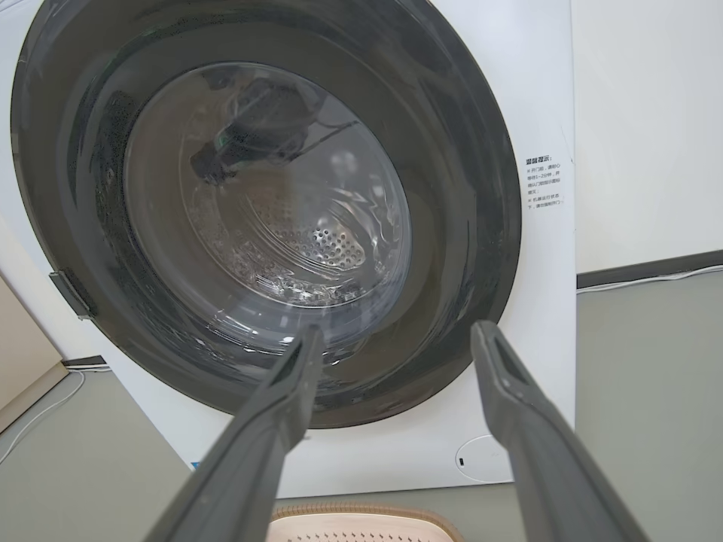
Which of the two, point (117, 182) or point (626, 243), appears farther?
point (626, 243)

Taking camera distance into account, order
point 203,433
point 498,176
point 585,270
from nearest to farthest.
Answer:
point 498,176, point 203,433, point 585,270

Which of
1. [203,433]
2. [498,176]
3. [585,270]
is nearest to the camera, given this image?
[498,176]

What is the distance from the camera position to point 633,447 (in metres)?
0.500

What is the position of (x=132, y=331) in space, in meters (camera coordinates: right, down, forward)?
(-0.264, 0.071, 0.448)

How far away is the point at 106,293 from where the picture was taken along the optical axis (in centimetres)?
43.0

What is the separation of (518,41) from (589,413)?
56.0 centimetres

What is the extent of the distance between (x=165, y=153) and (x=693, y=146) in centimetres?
86.1

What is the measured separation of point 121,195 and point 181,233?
0.224ft

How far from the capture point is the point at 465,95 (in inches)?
10.27

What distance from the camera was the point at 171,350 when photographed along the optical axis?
0.455m

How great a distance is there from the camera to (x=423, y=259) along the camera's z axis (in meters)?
0.352

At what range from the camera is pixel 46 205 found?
38.5 cm

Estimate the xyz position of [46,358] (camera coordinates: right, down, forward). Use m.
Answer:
(-0.790, 0.221, 0.970)

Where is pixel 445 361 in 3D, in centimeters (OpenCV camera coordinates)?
(8.8, 9.5, 38.0)

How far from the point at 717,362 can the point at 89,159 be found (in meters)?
0.911

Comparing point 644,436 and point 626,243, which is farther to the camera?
point 626,243

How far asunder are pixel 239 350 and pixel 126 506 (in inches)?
18.15

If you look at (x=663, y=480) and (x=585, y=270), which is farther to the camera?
(x=585, y=270)

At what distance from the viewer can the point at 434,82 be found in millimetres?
261

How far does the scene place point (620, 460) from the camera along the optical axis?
49.0cm

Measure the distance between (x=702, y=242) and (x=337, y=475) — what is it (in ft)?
2.813

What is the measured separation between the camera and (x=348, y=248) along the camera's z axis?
1.375 feet
